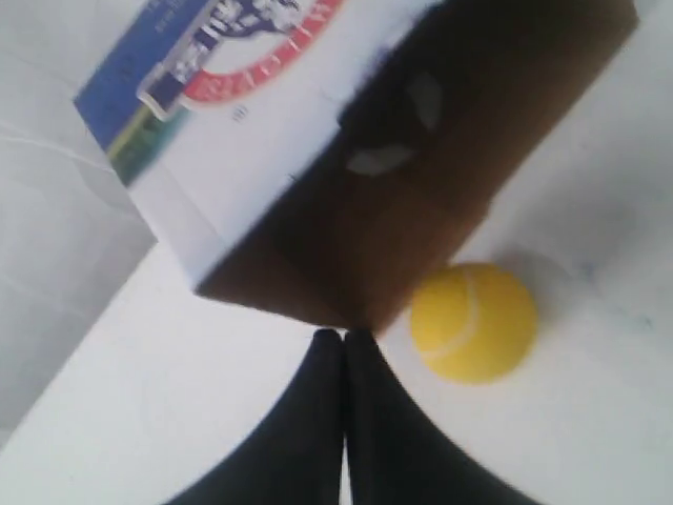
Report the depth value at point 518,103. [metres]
0.31 m
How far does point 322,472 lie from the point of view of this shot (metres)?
0.07 m
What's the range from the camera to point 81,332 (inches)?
22 in
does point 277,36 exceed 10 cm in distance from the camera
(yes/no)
Yes
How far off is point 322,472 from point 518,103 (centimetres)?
29 cm
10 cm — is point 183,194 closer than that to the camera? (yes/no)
No
